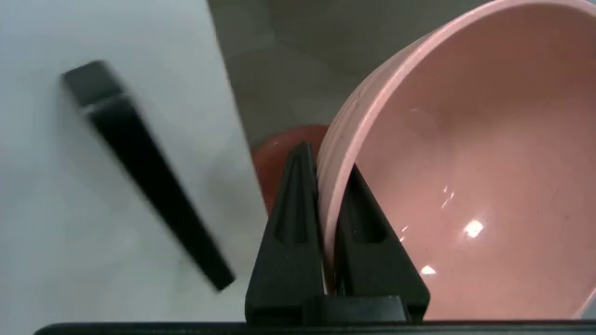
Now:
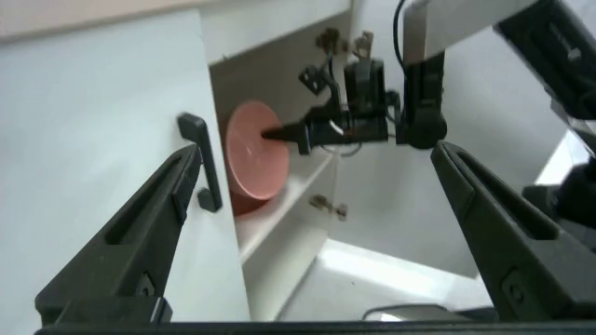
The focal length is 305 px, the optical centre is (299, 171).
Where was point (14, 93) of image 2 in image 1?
out of view
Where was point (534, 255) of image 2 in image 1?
on the gripper
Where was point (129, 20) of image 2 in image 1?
out of view
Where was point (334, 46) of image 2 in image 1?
out of view
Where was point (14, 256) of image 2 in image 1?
out of view
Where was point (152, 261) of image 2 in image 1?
on the gripper
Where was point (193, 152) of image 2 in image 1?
on the gripper
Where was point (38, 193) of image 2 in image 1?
out of view
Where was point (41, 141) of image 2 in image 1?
out of view
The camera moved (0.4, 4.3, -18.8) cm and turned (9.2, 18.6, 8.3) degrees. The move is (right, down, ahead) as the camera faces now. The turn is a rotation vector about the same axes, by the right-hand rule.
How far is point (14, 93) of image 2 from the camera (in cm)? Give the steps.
Same point in image 1: out of view, so can't triangulate
Depth by eye: about 13.8 cm
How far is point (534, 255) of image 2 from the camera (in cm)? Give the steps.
Same point in image 1: it moves with the camera, so can't triangulate
Depth by eye: about 7.6 cm
